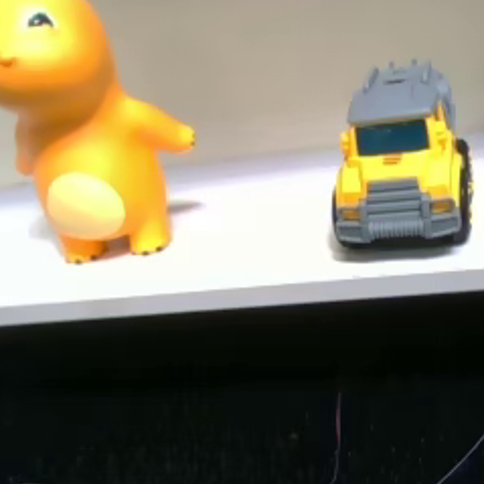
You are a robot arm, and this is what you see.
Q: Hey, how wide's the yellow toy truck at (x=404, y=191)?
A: 0.058 m
